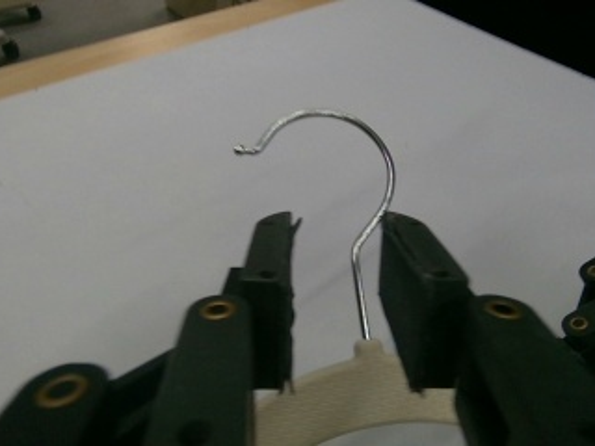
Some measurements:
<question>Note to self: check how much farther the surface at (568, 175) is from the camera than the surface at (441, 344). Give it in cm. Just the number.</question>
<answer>19.1</answer>
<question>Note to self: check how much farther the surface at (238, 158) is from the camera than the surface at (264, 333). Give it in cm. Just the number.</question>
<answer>19.0</answer>
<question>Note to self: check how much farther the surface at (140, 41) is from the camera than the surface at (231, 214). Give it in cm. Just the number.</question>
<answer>17.7</answer>
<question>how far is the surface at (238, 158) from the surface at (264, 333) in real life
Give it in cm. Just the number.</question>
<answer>20.3</answer>
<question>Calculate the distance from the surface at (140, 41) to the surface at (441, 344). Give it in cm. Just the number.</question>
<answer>43.9</answer>
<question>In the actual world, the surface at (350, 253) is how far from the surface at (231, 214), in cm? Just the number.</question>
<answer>7.2</answer>
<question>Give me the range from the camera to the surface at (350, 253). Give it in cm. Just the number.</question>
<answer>22.0</answer>
